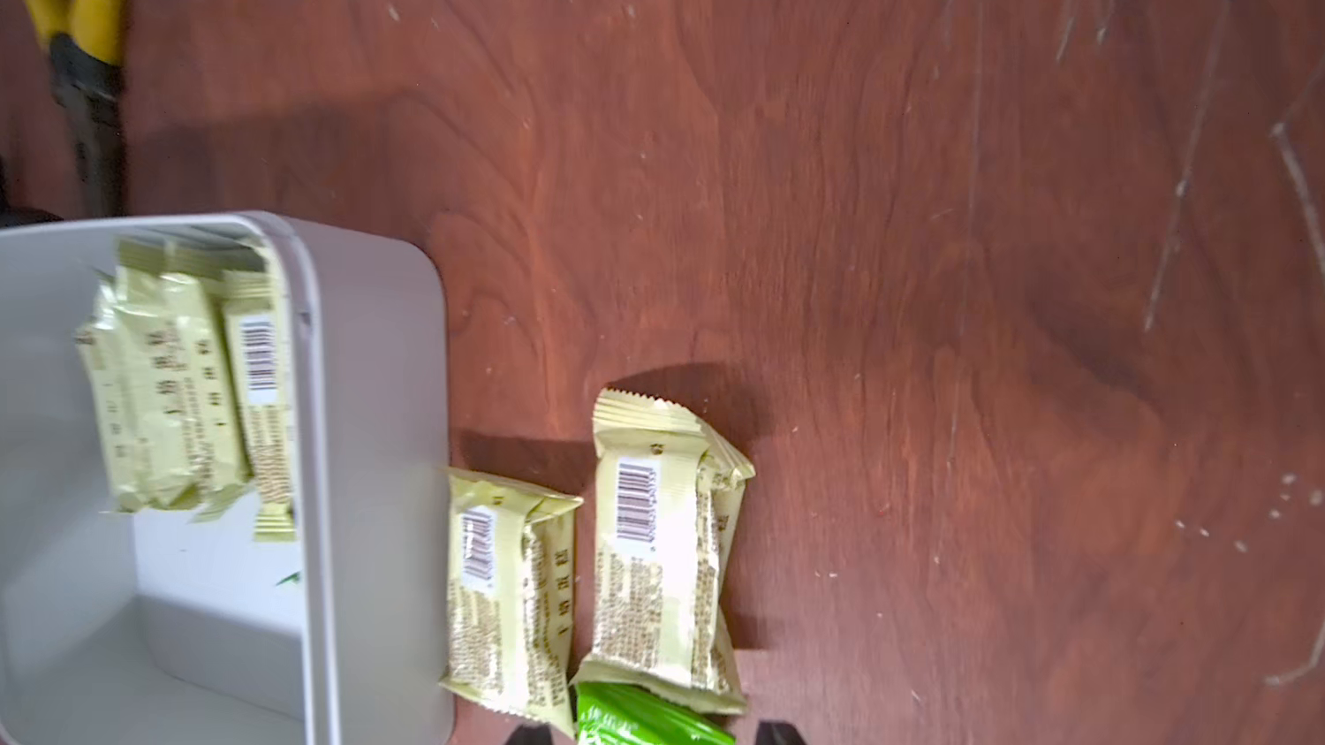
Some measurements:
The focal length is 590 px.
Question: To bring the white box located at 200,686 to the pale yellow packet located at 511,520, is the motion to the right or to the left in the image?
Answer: right

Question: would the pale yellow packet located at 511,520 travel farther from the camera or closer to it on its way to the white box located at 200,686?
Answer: farther

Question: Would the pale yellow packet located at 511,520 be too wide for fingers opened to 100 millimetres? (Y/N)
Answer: N

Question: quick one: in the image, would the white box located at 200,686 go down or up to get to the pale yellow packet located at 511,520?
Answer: up

